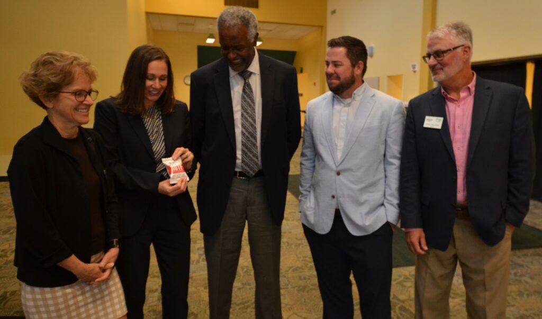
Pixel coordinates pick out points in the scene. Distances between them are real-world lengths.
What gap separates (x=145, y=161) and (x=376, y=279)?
129cm

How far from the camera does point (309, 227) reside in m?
2.03

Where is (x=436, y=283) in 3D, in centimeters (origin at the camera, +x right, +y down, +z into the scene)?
(85, 63, 194)

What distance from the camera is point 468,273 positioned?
74.2 inches

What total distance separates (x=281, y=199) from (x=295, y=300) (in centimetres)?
119

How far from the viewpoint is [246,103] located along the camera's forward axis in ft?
6.49

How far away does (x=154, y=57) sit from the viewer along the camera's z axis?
1.84 m

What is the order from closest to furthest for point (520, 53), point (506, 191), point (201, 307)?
point (506, 191)
point (201, 307)
point (520, 53)

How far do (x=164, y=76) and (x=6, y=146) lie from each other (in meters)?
6.58

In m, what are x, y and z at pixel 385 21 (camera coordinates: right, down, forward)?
(2.73, -3.29, 9.04)

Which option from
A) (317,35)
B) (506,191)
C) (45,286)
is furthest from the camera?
(317,35)

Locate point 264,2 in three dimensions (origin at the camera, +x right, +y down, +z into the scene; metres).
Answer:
(-0.20, -4.84, 11.73)

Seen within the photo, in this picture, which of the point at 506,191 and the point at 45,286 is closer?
the point at 45,286

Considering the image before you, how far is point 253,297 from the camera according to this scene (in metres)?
2.94

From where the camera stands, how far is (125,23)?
7191 millimetres

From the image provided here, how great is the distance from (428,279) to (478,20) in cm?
583

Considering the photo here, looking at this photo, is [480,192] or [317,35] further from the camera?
[317,35]

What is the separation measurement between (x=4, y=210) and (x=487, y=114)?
5.98 m

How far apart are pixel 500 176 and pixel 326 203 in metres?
0.81

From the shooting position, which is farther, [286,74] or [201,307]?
[201,307]

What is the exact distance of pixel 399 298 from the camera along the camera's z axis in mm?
2877

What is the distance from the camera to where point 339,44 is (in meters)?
1.87

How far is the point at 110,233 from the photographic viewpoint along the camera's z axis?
1.74m
